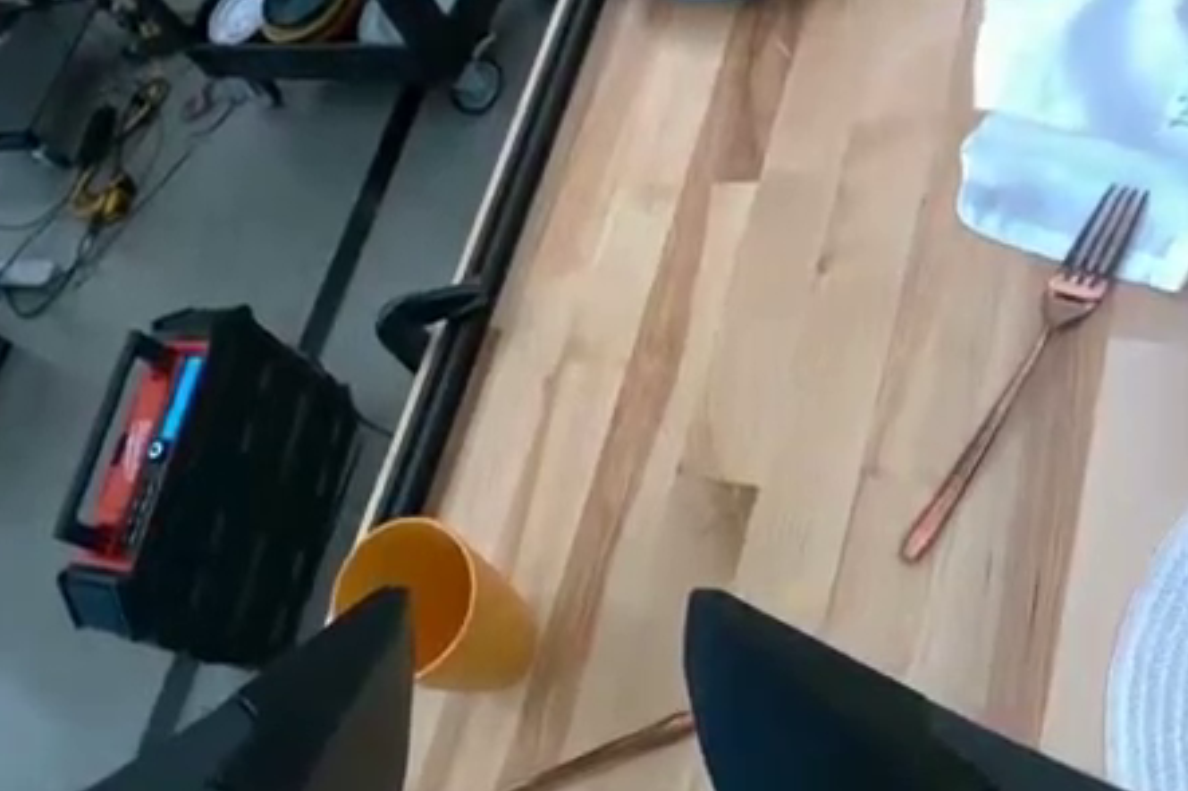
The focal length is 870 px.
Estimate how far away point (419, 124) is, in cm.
191.2
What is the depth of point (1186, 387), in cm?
38.2
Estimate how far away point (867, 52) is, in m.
0.52
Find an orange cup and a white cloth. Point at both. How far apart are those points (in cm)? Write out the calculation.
Orange cup: pixel (473, 623), depth ~ 39.2 cm
White cloth: pixel (1146, 89), depth ~ 42.9 cm
Offset across the image ~ 42.5 cm
Depth offset = 42.9 - 39.2 = 3.7 cm
Straight-line distance = sqrt(offset across the image**2 + depth offset**2) = sqrt(42.5**2 + 3.7**2) = 42.7 cm
